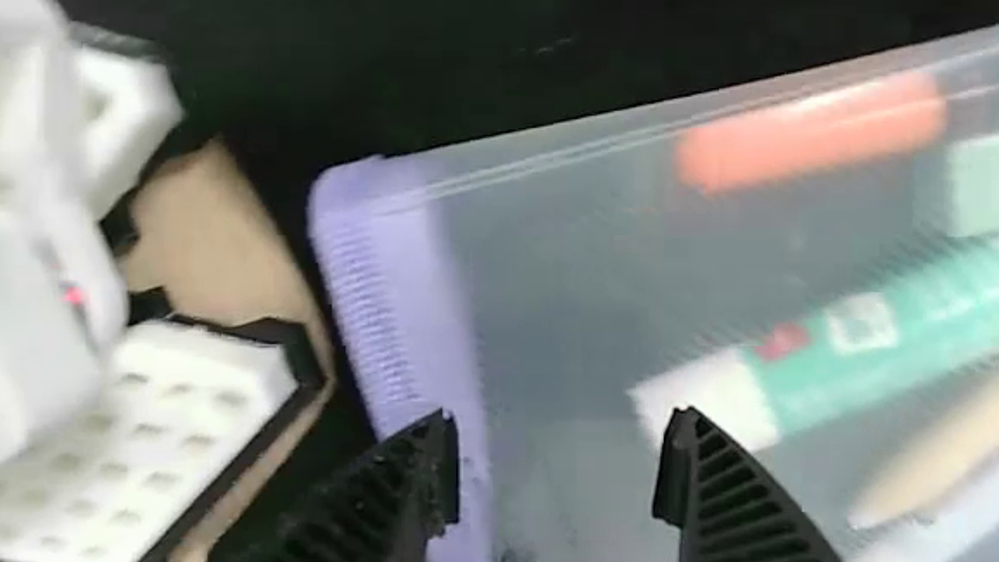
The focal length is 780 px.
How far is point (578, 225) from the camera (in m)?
0.152
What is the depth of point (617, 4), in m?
0.141
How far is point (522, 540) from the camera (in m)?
0.173
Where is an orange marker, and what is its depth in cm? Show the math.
Pixel: (896, 113)
Edge pixels: (678, 168), (943, 102)
Size in pixels = √((943 - 678)² + (168 - 102)²) = 273 px
Physical size ≈ 4.8 cm
Distance = focal length · physical size / size in pixels = 780 · 4.8 / 273 = 13.7 cm
